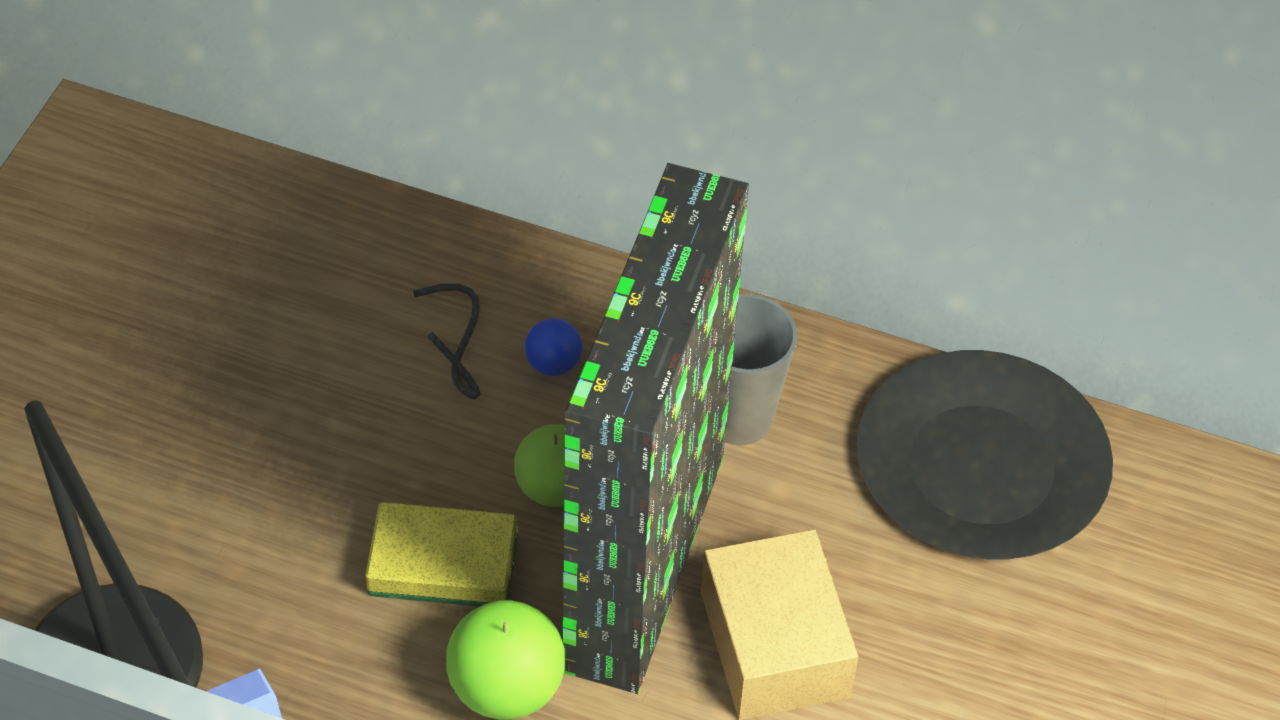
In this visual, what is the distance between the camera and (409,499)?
6.244 feet

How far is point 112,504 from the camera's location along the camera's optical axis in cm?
189.3

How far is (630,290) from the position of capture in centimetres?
163.1

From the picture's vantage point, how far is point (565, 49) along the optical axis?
301.1 centimetres

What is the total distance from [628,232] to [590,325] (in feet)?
2.80

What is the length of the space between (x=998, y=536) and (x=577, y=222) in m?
1.06

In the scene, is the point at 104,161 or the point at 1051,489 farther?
the point at 104,161

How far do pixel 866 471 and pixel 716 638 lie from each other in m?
0.17

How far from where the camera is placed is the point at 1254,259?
9.355 ft

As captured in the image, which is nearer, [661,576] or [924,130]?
[661,576]

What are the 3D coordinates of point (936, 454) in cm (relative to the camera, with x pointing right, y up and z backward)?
(21.8, -6.9, -193.5)

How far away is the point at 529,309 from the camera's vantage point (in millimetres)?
2012

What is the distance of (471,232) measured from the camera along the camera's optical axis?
6.746 feet

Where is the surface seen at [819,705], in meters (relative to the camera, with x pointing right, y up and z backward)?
(0.123, -0.237, -1.810)

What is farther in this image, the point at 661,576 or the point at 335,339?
the point at 335,339

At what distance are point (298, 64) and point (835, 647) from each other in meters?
1.42

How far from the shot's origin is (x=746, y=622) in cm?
178.3
